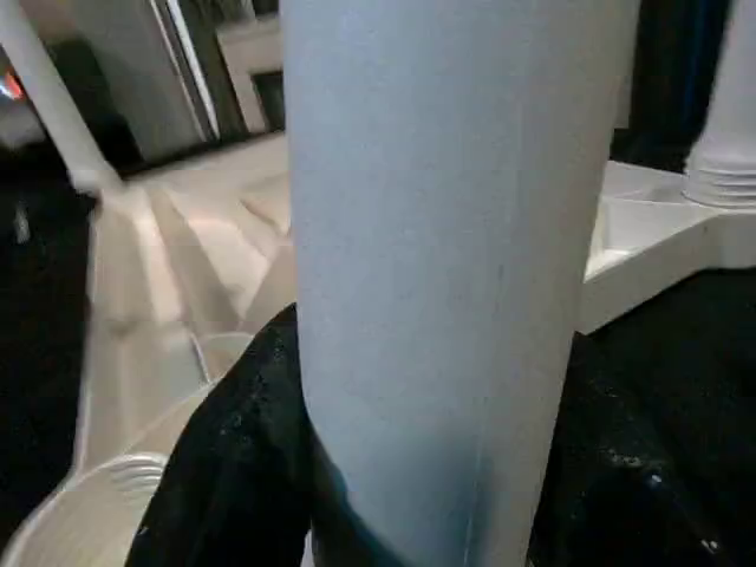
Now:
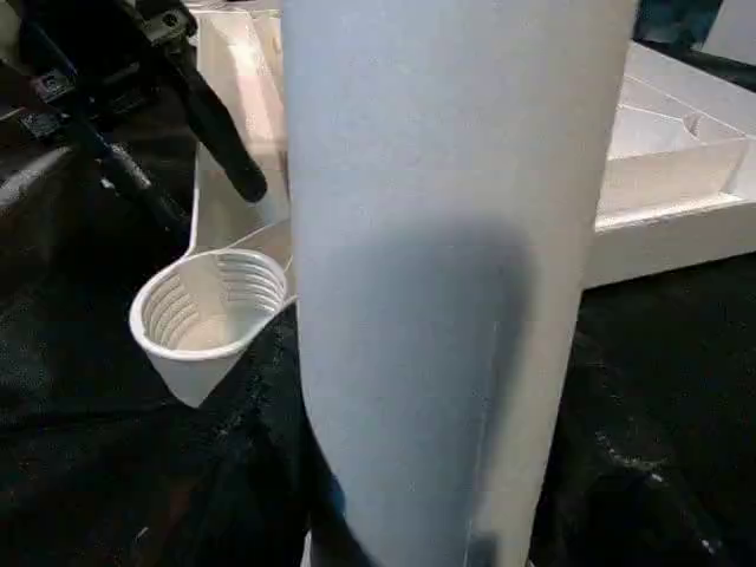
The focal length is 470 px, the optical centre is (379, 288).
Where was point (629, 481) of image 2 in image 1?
on the gripper
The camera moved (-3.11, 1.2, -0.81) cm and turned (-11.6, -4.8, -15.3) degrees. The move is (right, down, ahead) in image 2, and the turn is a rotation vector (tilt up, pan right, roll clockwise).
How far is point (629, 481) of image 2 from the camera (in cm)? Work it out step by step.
Match in image 1: it moves with the camera, so can't triangulate
Depth: about 6.3 cm
